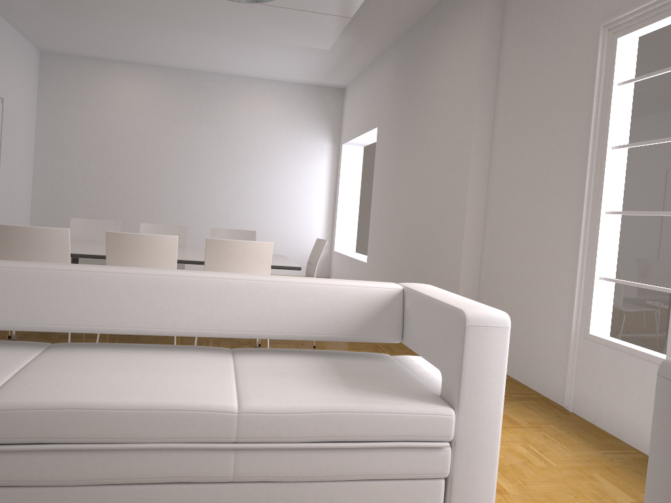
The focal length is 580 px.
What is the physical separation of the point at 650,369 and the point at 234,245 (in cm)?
266

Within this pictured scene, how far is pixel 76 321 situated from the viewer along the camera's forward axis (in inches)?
91.5

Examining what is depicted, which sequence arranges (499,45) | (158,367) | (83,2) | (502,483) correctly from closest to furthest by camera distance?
(158,367) → (502,483) → (499,45) → (83,2)

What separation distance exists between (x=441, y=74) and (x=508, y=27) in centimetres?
105

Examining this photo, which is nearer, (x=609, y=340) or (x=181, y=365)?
(x=181, y=365)

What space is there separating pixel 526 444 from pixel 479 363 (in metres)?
1.40

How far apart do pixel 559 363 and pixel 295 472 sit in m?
2.61

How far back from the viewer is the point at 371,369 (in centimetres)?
241

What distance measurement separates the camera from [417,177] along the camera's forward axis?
21.2 ft

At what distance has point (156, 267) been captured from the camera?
13.3ft

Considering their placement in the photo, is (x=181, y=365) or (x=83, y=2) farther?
(x=83, y=2)

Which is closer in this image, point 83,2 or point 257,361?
point 257,361

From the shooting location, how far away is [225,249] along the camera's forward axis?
13.4 feet

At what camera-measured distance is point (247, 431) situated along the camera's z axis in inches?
73.3

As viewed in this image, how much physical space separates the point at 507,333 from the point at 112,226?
478 cm

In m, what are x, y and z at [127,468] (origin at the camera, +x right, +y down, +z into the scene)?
(-0.64, 0.71, 1.80)

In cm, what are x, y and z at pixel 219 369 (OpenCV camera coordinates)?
(-44, 50, 223)

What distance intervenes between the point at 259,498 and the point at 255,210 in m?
8.77

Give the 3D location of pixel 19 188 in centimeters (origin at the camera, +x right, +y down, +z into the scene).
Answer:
(-496, -79, 913)

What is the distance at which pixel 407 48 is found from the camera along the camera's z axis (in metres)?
7.10

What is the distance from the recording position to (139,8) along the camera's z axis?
6576mm

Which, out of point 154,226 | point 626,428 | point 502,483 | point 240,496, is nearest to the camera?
point 240,496

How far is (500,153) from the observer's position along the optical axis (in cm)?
497
